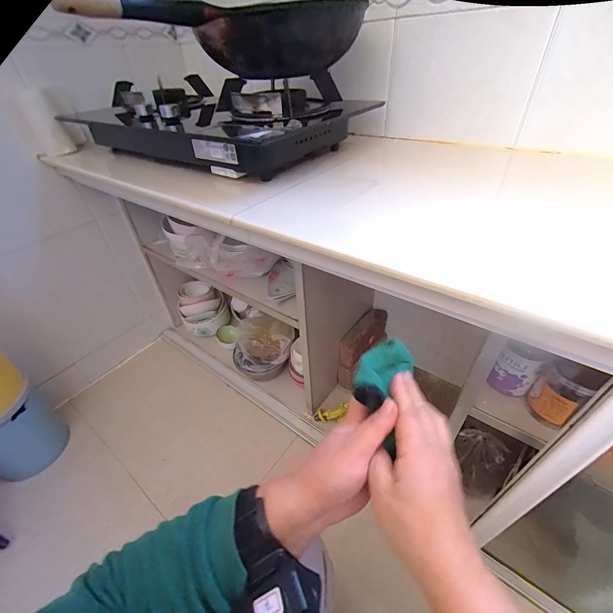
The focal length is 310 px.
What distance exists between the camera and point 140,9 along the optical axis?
1.330 feet

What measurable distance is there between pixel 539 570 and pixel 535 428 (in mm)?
393

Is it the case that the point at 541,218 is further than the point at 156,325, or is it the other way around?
the point at 156,325

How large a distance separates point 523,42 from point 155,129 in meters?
0.759

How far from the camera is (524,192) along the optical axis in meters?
0.673

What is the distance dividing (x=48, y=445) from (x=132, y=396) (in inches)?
9.54

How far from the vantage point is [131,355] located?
1.206 metres

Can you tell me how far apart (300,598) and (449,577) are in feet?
0.331

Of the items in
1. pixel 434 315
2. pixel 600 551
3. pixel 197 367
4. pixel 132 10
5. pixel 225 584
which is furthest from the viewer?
pixel 197 367

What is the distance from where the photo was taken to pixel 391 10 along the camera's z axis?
65.9 cm

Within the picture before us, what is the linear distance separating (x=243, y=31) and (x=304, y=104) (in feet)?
0.577

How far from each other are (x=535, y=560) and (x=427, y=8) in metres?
1.195

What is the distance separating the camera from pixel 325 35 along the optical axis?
1.625 ft

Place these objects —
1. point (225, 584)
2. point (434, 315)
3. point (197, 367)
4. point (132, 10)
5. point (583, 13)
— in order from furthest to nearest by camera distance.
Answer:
1. point (197, 367)
2. point (434, 315)
3. point (583, 13)
4. point (132, 10)
5. point (225, 584)

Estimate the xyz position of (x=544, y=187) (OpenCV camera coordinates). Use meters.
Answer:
(0.507, -0.253, 0.653)

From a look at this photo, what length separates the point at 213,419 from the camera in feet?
3.402

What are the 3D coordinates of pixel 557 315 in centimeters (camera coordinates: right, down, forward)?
(61.1, 2.2, 74.6)

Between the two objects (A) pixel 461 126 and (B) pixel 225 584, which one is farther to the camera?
(A) pixel 461 126

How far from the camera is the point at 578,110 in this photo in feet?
1.850

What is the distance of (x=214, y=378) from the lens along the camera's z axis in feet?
3.707

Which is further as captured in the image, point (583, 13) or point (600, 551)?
point (600, 551)

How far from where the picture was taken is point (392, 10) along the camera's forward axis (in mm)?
659

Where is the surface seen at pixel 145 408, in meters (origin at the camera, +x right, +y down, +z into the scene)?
(-0.550, 0.347, 1.047)
